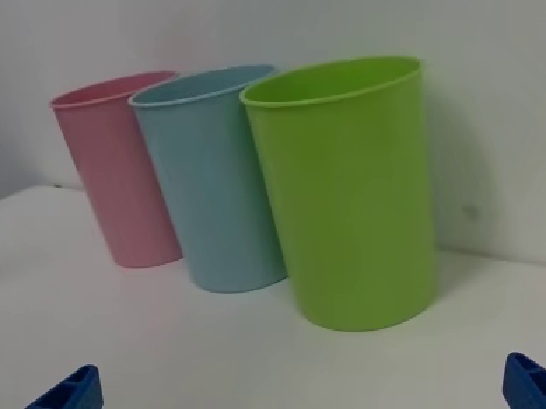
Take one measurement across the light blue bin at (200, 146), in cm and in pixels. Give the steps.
True span ≈ 25.8 cm
Opposite edges: (201, 73), (212, 290)
Span in pixels = √((212 − 201)² + (290 − 73)²) = 217 px
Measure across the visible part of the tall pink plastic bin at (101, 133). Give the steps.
True span ≈ 25.5 cm
Opposite edges: (113, 80), (118, 263)
Span in pixels = √((118 − 113)² + (263 − 80)²) = 183 px
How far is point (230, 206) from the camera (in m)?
0.572
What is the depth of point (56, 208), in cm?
99.2
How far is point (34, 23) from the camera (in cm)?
90.2
